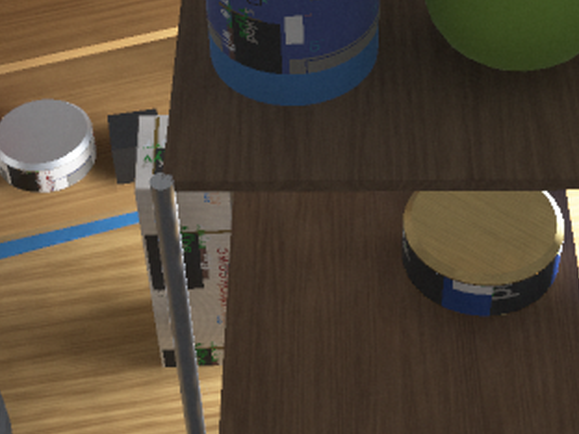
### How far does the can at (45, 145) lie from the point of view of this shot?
113.9 centimeters.

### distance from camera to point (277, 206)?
79.7 centimeters.

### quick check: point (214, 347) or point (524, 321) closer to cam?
Point (524, 321).

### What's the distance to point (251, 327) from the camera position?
74.0 centimeters.

